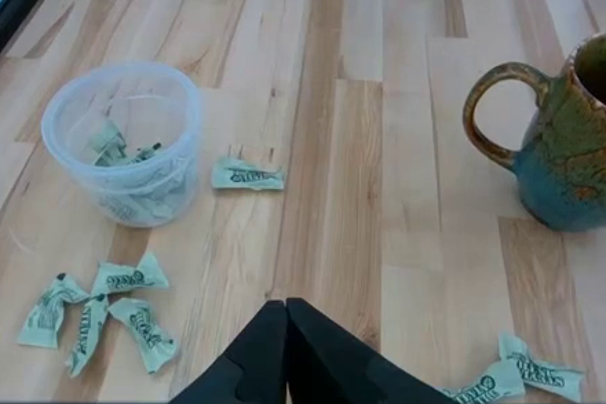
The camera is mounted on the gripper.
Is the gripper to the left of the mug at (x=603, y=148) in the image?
yes

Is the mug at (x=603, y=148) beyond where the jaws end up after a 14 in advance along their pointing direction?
no

